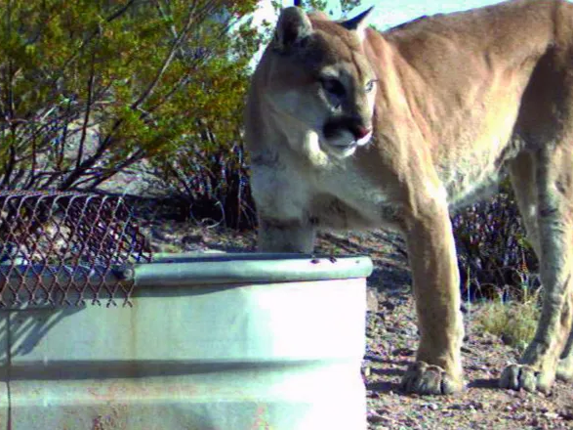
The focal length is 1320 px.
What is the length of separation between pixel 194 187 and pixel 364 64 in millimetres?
4102

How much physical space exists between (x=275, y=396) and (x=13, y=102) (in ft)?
9.78

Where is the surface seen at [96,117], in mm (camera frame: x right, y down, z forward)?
(-1028, -525, 7133)

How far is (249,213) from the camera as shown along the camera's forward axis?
9265mm

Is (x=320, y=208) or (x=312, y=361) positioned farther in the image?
(x=320, y=208)

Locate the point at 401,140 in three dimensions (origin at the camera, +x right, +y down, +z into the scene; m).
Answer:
(0.48, -0.31, 5.51)

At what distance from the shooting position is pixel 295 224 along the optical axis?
556 centimetres

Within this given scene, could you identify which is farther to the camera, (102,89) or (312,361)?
(102,89)

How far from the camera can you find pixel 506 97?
253 inches

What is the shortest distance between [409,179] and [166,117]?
1.71 m

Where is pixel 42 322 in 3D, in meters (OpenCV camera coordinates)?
(-0.68, 0.30, 3.69)

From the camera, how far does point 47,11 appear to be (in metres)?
6.36

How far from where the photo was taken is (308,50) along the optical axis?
5418mm

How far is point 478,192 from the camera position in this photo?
6542 mm

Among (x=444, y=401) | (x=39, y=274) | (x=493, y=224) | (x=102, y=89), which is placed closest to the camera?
(x=39, y=274)

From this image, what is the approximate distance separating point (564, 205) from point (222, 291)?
3.00 meters

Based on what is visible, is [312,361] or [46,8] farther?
[46,8]

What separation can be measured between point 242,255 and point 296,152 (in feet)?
2.95

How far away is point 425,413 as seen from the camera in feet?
17.1

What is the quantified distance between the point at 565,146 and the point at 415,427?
6.49 feet

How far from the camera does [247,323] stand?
378 centimetres

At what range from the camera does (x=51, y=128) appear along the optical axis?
679cm

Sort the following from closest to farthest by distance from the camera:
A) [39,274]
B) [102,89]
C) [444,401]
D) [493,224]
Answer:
[39,274], [444,401], [102,89], [493,224]
